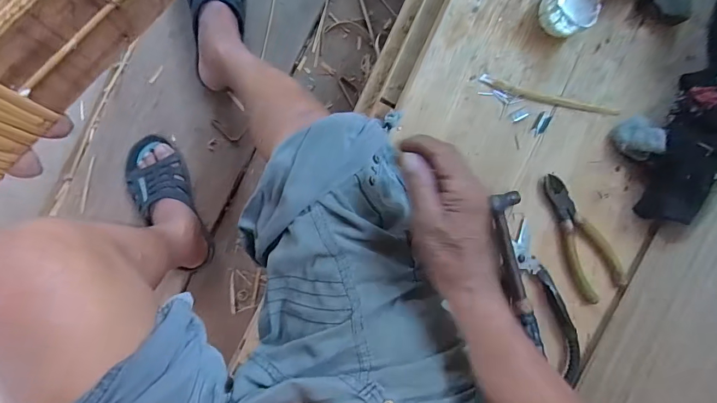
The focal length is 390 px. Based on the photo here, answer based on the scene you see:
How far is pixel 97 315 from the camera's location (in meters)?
0.29

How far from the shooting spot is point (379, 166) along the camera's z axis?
1.331ft

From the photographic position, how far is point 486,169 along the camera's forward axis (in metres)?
0.46

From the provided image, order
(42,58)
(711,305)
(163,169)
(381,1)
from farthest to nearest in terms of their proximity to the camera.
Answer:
(381,1), (163,169), (711,305), (42,58)

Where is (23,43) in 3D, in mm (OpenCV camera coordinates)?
(-167, -79, 193)

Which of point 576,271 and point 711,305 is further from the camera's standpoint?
point 576,271

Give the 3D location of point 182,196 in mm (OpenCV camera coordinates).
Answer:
(-310, -8, 680)

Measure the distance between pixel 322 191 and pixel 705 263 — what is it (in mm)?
423

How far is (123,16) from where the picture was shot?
0.24m

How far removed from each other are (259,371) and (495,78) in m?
0.41

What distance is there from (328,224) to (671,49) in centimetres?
47.2

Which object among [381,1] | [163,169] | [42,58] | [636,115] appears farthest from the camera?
[381,1]

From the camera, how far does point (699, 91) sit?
1.386 ft

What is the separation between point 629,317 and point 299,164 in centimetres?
42.6

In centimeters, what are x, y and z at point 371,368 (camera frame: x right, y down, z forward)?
(1.2, 14.4, 33.5)

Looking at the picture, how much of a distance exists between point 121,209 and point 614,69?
31.25 inches

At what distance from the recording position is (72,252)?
287 millimetres

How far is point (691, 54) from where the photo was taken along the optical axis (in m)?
0.47

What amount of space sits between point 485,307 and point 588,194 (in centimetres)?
26.5

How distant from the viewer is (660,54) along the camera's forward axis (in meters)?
0.47

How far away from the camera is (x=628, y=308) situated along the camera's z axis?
0.47 meters

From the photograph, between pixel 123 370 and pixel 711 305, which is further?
pixel 711 305

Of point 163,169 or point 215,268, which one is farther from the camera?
point 215,268
